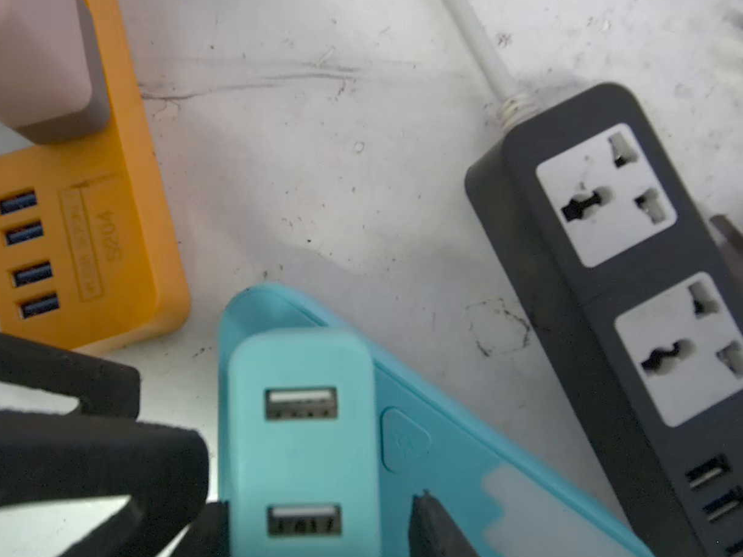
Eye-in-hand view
If a scanner read the photo column by column starting from the left, which would it reach first: the teal plug near (303, 464) or the orange power strip near (119, 249)? the orange power strip
When the teal plug near (303, 464) is spotted after the black power strip near (626, 344) during a straight side-to-side glance across the photo, toward which side, right or left, is the glance moving? left
Does nudging the light-blue power strip near (530, 534) toward the left edge of the picture mean closing in on the orange power strip near (119, 249) sideways? yes
If someone blew on the black power strip near (626, 344) from the side facing the middle of the photo, which way would it drift in the image, left or right? right
If the camera moved only as far as the teal plug near (303, 464) is away, would it still fall short of the orange power strip near (119, 249)? yes
If the centre marker had to be moved to sit on the light-blue power strip near (530, 534), should the marker go left or right? right
